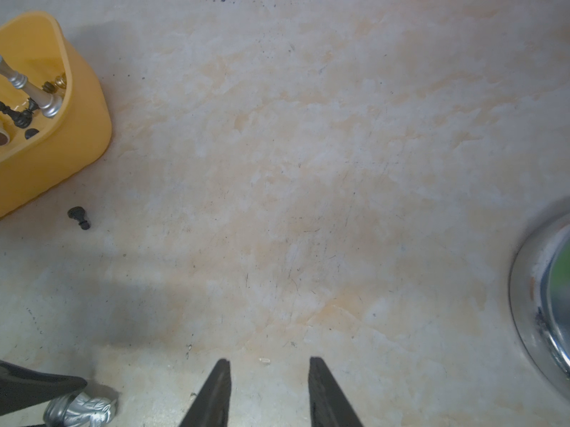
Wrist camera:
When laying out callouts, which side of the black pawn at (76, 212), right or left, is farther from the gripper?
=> Left
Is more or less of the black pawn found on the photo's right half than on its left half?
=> Less
